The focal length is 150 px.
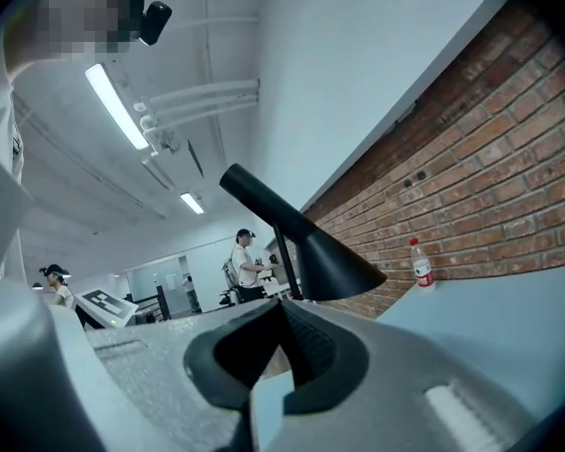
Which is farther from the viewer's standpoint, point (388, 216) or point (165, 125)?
point (165, 125)

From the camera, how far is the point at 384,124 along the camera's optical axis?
0.450m

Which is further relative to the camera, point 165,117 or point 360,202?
point 165,117

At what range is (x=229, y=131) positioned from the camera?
2.024 metres

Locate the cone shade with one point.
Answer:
(326, 258)

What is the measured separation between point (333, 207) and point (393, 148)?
58.1 cm

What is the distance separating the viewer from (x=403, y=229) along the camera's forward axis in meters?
0.604

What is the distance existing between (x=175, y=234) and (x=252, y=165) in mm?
3473

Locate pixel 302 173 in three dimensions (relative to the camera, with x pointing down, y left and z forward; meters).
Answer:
(-0.390, -0.152, 1.074)

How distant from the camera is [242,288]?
1.996 meters

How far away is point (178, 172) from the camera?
6.510 ft

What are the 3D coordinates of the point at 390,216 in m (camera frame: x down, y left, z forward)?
(-0.050, -0.533, 0.655)

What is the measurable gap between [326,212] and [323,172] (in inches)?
15.42

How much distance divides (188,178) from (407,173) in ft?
9.139

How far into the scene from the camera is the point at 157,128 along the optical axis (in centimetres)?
113.5

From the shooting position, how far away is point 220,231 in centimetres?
441.9

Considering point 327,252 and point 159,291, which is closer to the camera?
point 327,252

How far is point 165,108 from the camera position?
1.053 meters
